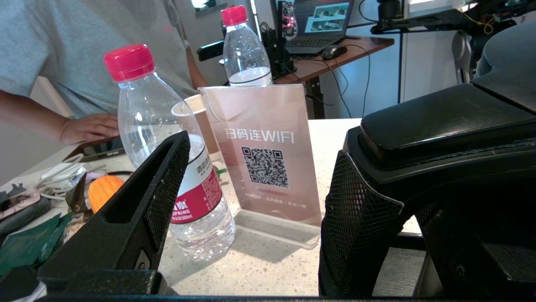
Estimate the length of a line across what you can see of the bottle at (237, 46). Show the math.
Actual size ≈ 5.3 cm
Opposite edges: (223, 48), (262, 44)
Size in pixels = √((262 - 223)² + (48 - 44)²) = 39 px
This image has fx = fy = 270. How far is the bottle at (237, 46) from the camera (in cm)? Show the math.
Distance from the camera = focal length · actual size / size in pixels = 270 · 5.3 / 39 = 36.7 cm
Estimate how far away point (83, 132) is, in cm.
62.5
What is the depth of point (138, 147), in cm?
21.0
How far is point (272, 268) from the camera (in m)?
0.258
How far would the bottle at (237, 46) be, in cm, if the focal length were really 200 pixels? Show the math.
Distance from the camera = focal length · actual size / size in pixels = 200 · 5.3 / 39 = 27.2 cm
